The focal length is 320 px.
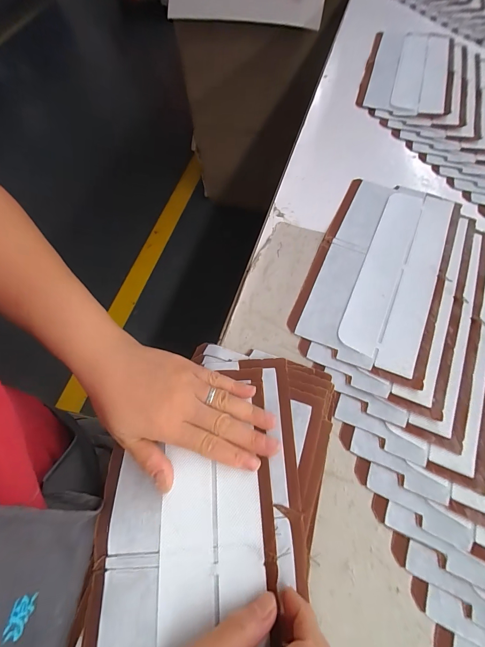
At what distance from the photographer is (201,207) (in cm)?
151.4

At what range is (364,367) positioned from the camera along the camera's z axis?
27.6cm

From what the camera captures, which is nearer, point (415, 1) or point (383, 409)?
point (383, 409)

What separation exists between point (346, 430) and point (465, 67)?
0.550 m

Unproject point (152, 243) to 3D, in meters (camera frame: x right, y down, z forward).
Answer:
(-0.418, -0.371, 1.475)

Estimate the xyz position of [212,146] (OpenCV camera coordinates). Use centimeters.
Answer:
(-12.4, -73.8, 132.7)

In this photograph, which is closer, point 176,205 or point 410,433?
point 410,433

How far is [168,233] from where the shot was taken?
153.0cm

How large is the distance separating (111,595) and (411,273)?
356 millimetres

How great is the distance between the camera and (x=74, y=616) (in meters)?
0.203

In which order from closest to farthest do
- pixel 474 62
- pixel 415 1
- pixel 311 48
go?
1. pixel 474 62
2. pixel 415 1
3. pixel 311 48

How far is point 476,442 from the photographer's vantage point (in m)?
0.243

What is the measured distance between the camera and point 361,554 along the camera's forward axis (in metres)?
0.224

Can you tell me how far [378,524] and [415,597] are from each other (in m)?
0.044

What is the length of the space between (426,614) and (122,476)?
226 mm

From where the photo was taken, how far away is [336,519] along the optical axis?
0.233 m

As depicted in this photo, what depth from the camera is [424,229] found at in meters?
0.339

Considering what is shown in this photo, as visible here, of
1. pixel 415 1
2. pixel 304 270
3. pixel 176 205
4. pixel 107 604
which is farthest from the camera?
pixel 176 205

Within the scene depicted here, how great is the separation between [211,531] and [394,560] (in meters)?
0.129

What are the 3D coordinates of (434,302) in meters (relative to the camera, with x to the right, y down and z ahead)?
(0.180, -0.019, 0.298)

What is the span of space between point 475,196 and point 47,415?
0.502 m

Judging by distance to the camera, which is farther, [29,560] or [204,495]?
[204,495]

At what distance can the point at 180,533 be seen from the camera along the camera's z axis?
0.716ft
